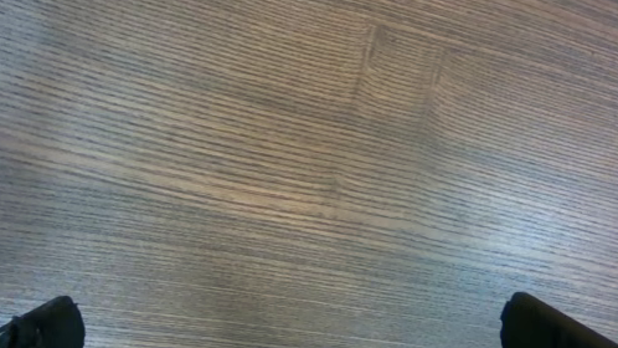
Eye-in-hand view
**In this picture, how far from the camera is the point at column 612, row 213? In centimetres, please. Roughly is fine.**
It's roughly 23 cm from the lens.

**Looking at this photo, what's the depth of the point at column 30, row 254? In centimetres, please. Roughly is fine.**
Roughly 16 cm.

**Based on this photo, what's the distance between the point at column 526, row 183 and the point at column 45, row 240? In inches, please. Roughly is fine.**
approx 9 in

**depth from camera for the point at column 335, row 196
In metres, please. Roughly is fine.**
I'd estimate 0.19 m.

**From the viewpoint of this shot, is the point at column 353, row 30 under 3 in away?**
No

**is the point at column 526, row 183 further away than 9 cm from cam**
Yes

